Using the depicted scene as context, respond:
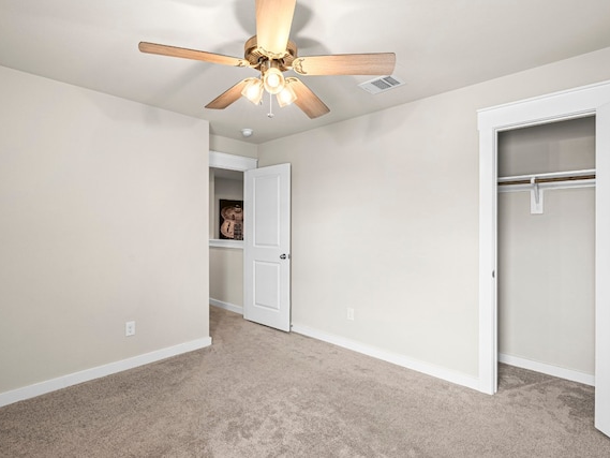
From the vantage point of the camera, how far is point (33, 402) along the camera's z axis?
239cm

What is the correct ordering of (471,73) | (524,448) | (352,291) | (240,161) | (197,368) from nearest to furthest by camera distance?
(524,448)
(471,73)
(197,368)
(352,291)
(240,161)

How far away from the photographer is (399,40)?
2.09 m

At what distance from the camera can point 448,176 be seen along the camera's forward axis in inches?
114

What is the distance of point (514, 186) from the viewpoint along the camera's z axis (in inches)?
124

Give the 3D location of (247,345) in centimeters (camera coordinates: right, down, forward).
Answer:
(-62, 124, 359)

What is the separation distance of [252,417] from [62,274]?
1.84 meters

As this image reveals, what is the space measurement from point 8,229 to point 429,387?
11.1 ft

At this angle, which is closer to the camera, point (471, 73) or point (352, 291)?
point (471, 73)

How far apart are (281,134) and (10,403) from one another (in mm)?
3492

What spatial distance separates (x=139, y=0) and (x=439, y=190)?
8.14 feet

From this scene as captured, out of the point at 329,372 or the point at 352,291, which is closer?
the point at 329,372

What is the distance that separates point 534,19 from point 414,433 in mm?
2484

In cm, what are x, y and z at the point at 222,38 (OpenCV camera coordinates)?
(-49, -114, 202)

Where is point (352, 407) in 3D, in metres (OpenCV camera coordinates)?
(0.33, 1.25, 2.41)

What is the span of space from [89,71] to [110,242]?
1361mm

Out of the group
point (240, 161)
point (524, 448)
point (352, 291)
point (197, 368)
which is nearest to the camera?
point (524, 448)

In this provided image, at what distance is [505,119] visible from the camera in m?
2.59

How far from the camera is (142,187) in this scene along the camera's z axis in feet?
10.2

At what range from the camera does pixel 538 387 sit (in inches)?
109

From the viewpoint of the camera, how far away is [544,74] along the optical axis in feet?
8.04

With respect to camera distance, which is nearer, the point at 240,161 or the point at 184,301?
the point at 184,301

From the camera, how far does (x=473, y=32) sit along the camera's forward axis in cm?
203
